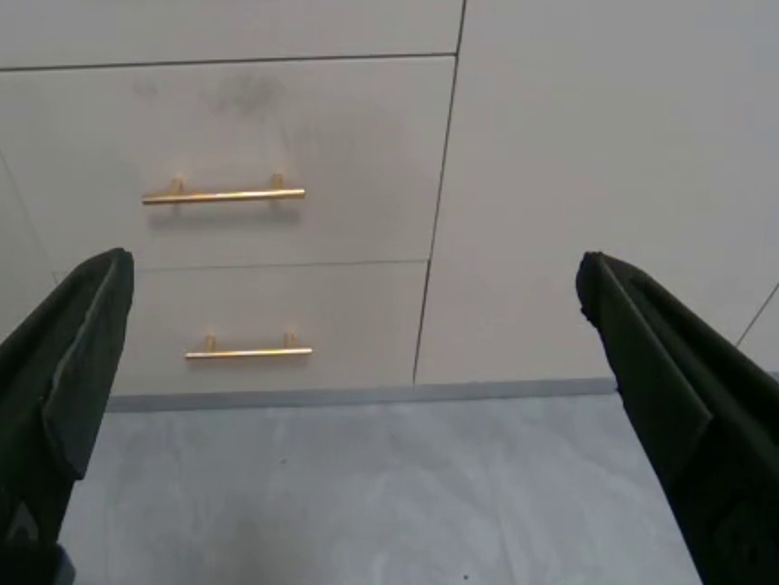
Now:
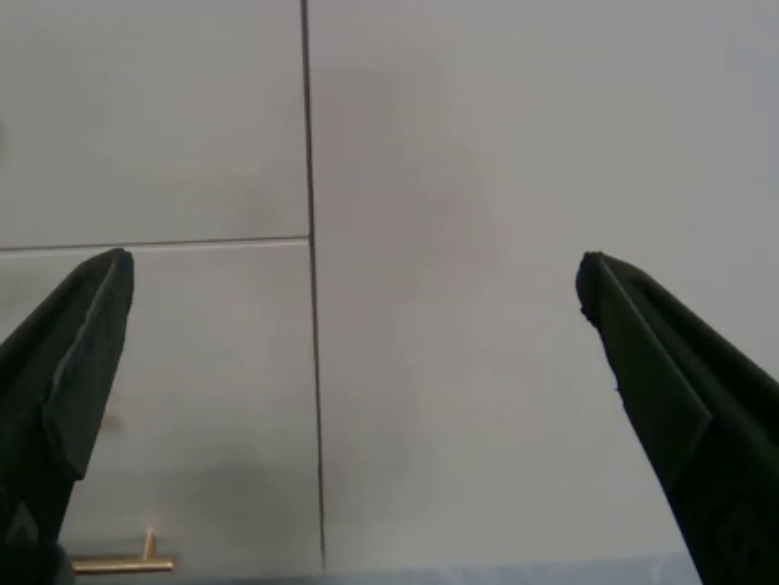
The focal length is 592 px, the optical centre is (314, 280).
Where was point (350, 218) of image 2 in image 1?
[473, 39]
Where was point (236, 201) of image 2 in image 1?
[409, 25]
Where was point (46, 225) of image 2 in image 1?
[294, 40]
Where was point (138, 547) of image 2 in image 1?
[268, 357]
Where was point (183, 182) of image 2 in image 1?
[382, 10]
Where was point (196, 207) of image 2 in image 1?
[385, 29]
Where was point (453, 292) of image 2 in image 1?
[529, 100]
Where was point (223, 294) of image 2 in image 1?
[387, 98]
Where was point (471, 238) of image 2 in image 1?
[544, 56]
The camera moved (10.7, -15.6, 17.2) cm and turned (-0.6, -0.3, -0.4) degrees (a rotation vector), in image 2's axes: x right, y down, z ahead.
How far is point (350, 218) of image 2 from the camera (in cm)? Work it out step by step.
In image 1: (473, 39)
Lens distortion: small
Corrected for the turn = (473, 39) rotated by (0.6, 0.3, 0.4) degrees = (479, 33)
Parallax in y = 33 - 218 = -185 px
Pixels from centre = 33 - 280 = -247 px
Depth = (focal length * move down - pixels from centre * move ahead) / parallax = (592 * (-15.6) - (-247) * 17.2) / (-185) = (-9235.2 - (-4248.4)) / (-185) = -4986.8 / (-185) = 27.0 cm
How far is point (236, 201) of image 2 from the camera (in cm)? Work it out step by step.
In image 1: (409, 25)
Lens distortion: small
Corrected for the turn = (409, 25) rotated by (0.6, 0.3, 0.4) degrees = (414, 18)
Parallax in y = 18 - 201 = -183 px
Pixels from centre = 18 - 280 = -262 px
Depth = (focal length * move down - pixels from centre * move ahead) / parallax = (592 * (-15.6) - (-262) * 17.2) / (-183) = (-9235.2 - (-4506.4)) / (-183) = -4728.8 / (-183) = 25.8 cm
